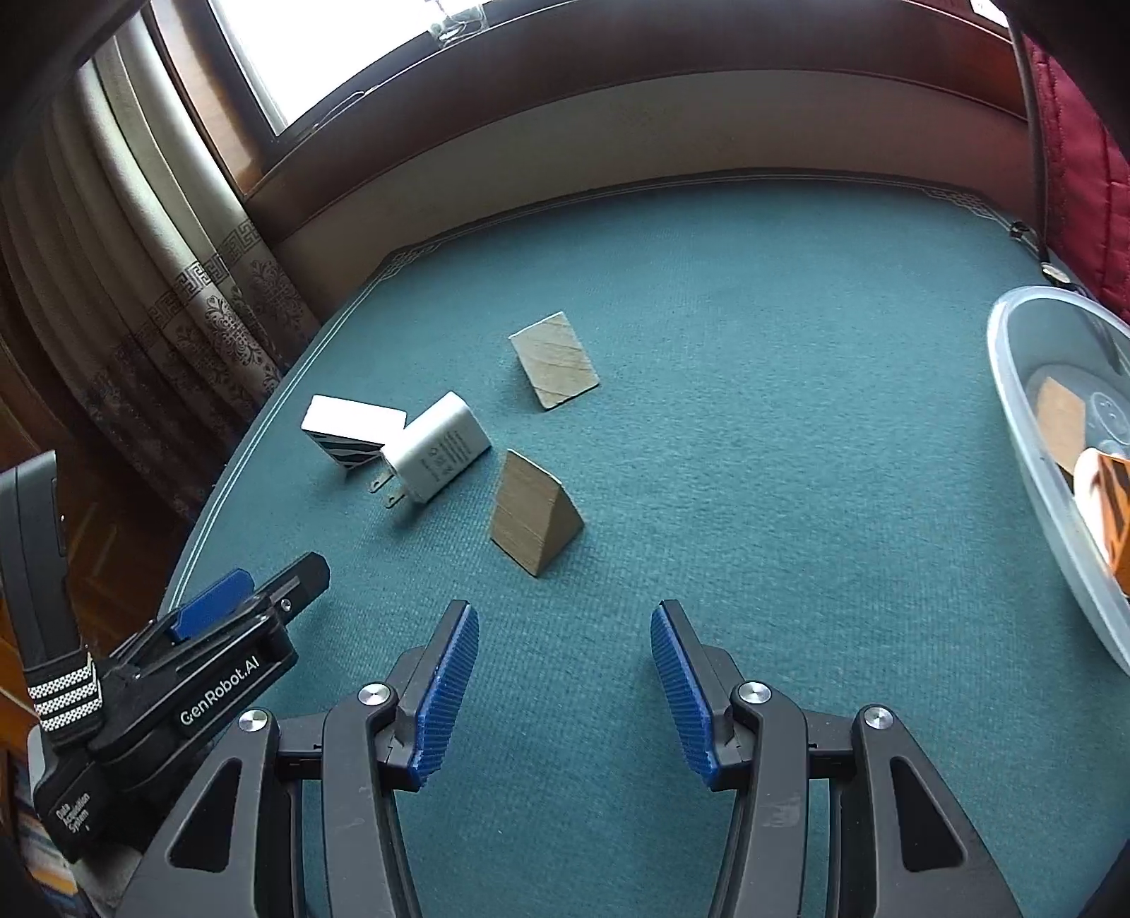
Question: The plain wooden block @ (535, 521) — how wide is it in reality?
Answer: 3.4 cm

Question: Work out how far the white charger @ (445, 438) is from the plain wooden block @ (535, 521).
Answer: 6.3 cm

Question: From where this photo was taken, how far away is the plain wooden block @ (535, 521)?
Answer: 15.2 cm

